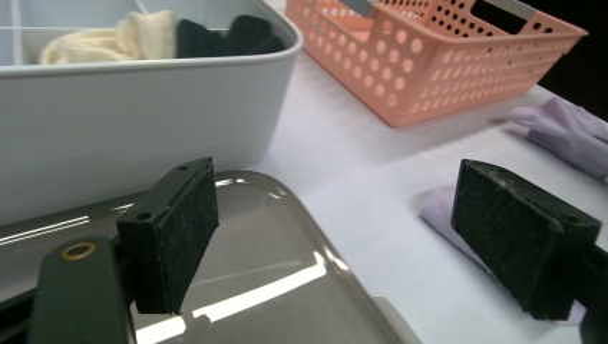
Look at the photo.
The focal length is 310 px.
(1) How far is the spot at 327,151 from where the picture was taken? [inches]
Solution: Close to 9.1 inches.
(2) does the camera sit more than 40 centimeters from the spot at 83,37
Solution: No.
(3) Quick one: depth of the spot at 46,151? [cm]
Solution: That's 11.7 centimeters.
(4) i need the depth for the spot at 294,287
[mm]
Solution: Estimated at 149 millimeters.
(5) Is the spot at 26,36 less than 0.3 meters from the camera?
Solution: Yes.
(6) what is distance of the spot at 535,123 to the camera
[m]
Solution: The spot at 535,123 sits about 0.294 meters away.
